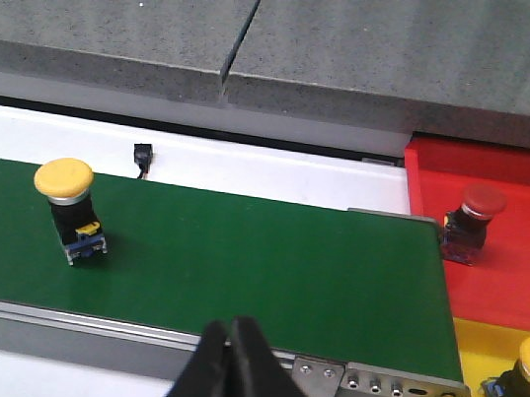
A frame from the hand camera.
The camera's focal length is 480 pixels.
Once the photo is flipped left to right, which side of the frame holds the red-capped button at x=484, y=199, left or right? left
If the yellow button at x=63, y=177 were pushed sideways until it fit snugly against the red-capped button at x=484, y=199, which way would it travel in the photo, right or left? right
